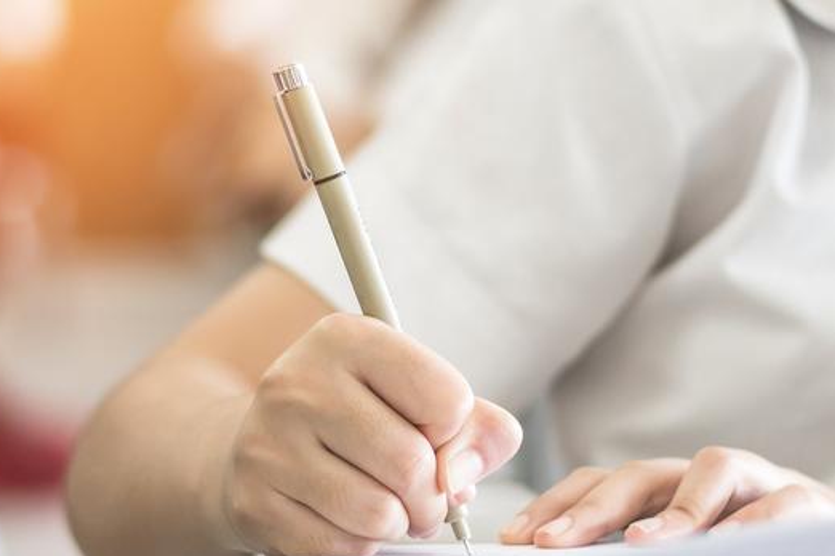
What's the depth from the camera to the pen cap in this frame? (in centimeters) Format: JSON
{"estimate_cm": 72.3}
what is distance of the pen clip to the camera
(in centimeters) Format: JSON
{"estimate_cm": 73.1}
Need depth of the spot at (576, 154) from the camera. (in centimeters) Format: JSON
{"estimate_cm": 91.2}
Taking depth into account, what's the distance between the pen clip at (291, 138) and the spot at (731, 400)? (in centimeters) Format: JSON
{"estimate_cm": 24.4}
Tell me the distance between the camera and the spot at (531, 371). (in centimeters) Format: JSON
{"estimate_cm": 92.0}
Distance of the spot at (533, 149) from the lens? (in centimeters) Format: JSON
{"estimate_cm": 91.7}
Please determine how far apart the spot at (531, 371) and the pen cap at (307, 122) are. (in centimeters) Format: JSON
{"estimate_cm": 22.0}
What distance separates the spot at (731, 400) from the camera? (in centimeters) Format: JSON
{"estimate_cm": 91.4}
